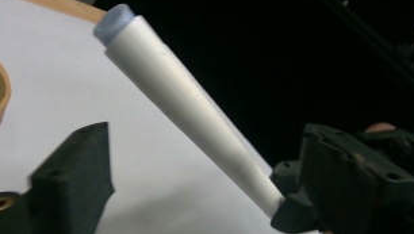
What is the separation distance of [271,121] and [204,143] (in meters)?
1.088

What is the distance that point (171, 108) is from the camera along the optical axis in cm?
7.9

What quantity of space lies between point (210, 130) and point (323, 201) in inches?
1.77

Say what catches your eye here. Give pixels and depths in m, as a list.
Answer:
- barrel (183, 98): 0.078 m

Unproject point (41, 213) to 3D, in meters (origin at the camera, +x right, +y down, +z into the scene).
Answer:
(-0.042, 0.024, 0.069)

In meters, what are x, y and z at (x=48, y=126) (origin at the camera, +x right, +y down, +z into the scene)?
(-0.130, 0.007, 0.228)

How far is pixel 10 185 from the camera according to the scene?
0.170 meters

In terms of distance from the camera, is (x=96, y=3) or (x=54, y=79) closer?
(x=54, y=79)

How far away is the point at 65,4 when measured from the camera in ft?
1.507

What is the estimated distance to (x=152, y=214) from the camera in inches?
9.55

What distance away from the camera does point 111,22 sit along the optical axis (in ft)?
0.211

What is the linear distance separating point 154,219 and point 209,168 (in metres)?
0.141

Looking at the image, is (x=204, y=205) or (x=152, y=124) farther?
(x=152, y=124)

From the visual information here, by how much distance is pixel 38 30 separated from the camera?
31.7 cm

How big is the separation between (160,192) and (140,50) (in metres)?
0.225

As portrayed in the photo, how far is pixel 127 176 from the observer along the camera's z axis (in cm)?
25.4

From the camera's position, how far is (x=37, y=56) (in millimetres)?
283

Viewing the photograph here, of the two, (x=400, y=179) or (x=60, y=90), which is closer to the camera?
(x=400, y=179)
